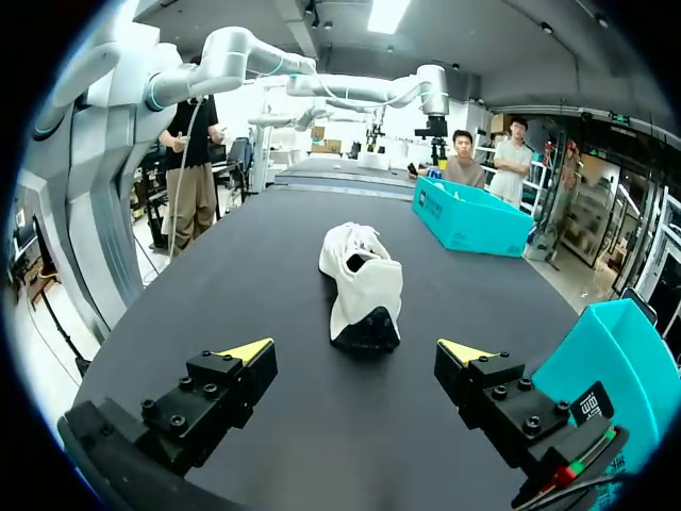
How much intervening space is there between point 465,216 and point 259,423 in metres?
0.59

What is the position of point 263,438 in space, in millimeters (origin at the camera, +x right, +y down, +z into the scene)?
(-90, 169, 151)

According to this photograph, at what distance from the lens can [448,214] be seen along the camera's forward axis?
557 mm

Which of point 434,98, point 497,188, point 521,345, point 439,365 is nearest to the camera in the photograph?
point 439,365

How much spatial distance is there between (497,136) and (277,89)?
14.556 feet

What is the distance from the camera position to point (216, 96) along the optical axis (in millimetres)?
3319

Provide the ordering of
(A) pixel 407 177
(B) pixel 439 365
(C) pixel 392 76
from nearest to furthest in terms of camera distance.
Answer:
(B) pixel 439 365 < (A) pixel 407 177 < (C) pixel 392 76

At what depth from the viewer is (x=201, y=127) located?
1.14 m

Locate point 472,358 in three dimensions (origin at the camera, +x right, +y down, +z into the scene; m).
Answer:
(0.049, 0.041, 0.080)

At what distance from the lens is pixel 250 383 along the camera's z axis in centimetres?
8.0

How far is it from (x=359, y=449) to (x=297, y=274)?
30.9 centimetres

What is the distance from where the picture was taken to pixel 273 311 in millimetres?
309

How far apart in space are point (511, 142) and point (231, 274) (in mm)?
2767

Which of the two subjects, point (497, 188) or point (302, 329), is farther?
point (497, 188)

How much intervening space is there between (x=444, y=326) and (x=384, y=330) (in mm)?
125

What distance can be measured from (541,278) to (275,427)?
71.5 cm

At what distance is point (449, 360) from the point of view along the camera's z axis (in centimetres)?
9.1

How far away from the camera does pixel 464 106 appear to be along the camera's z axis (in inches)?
149.98

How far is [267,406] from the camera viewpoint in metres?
0.18

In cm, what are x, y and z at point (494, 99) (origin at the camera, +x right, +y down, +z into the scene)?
(298.9, -354.7, 321.3)

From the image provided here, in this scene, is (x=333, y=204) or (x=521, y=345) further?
(x=333, y=204)

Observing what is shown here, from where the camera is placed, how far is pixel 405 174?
196.0 centimetres

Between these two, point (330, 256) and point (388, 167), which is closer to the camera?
point (330, 256)
